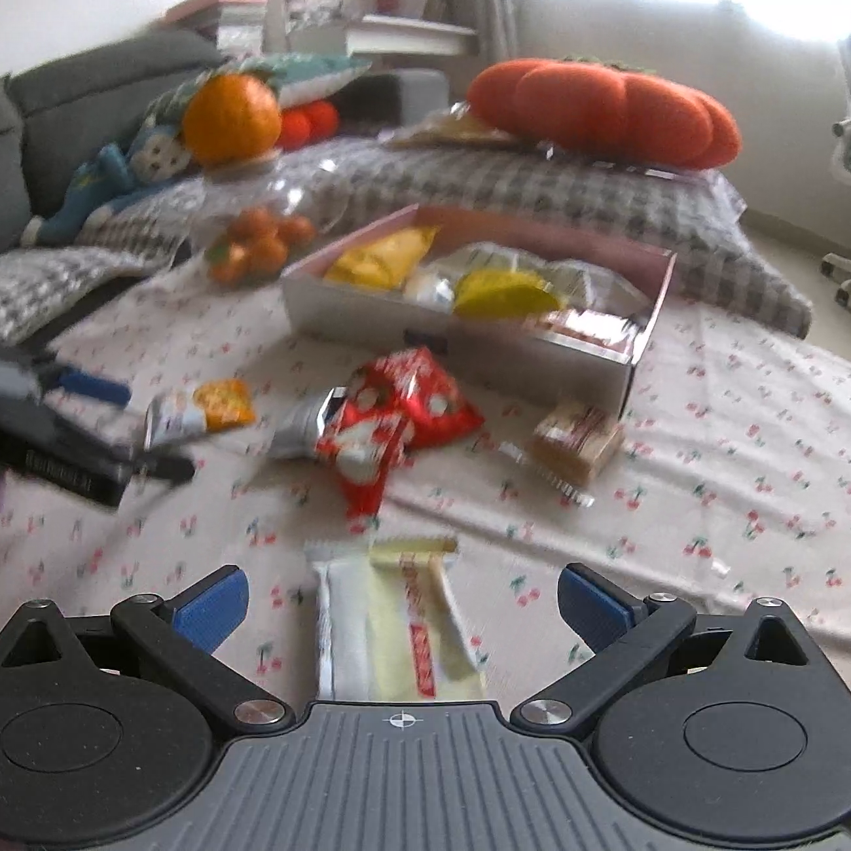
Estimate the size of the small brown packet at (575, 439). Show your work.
Physical size ≈ 3.8 cm
Endpoints: (544, 417), (607, 462)
Apparent size = √((607 - 544)² + (462 - 417)²) = 77 px
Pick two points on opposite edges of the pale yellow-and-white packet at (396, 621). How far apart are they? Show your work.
Physical size ≈ 5.1 cm
Endpoints: (319, 628), (461, 616)
Apparent size = √((461 - 319)² + (628 - 616)²) = 143 px
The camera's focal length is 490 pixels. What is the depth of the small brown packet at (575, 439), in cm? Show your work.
Distance = focal length × physical size / apparent size = 490 × 3.8 / 77 = 24.2 cm
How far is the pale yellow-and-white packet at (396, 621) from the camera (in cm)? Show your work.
Distance = focal length × physical size / apparent size = 490 × 5.1 / 143 = 17.5 cm
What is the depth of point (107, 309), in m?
0.453
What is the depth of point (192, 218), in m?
0.415
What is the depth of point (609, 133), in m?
0.423
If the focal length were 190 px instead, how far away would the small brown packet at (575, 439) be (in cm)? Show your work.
Distance = focal length × physical size / apparent size = 190 × 3.8 / 77 = 9.4 cm
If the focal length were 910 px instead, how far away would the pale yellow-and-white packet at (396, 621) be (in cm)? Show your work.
Distance = focal length × physical size / apparent size = 910 × 5.1 / 143 = 32.5 cm
